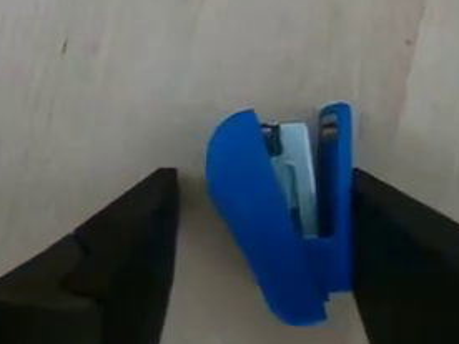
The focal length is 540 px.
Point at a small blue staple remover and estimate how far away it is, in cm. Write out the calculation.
Location: (280, 190)
Opposite edges: (279, 123), (279, 316)
Span in the image = 316 - 123 = 193 px
Real span: about 3.3 cm
Depth = focal length * real span / span in the image = 540 * 3.3 / 193 = 9.2 cm
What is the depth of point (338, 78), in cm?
11.1
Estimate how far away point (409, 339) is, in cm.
7.5
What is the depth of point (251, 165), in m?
0.091
